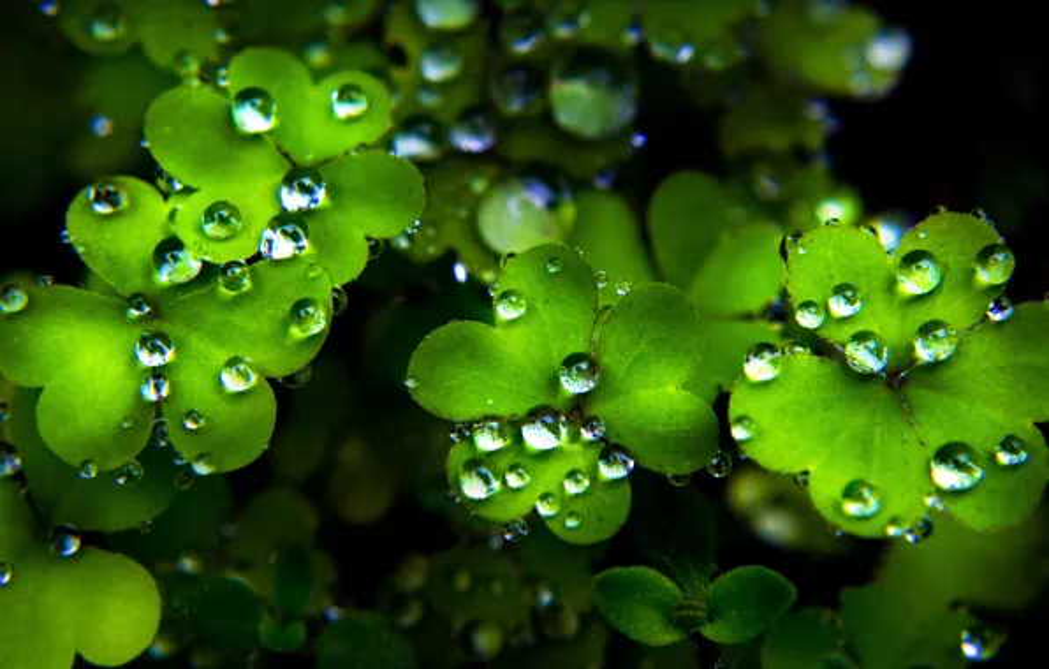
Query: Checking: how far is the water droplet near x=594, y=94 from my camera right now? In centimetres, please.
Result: 8.3 cm
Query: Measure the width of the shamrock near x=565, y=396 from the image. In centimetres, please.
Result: 1.5 cm
